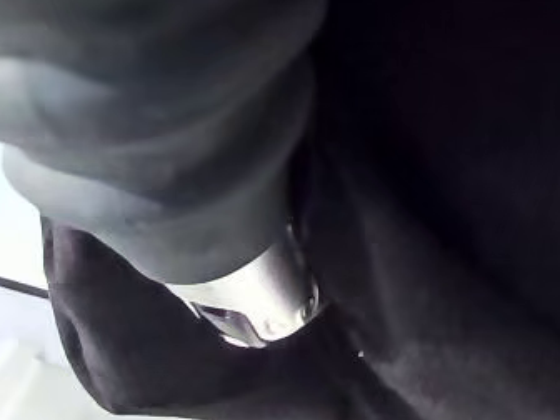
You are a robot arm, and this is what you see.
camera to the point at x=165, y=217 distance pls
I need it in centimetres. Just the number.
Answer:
7.6
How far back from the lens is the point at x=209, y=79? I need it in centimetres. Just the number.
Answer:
6.6
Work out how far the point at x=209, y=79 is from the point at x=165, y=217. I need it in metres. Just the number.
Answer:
0.022
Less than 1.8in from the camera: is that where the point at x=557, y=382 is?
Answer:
no
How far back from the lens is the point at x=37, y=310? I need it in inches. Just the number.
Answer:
21.1
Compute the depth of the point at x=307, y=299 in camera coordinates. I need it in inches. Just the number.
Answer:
3.7
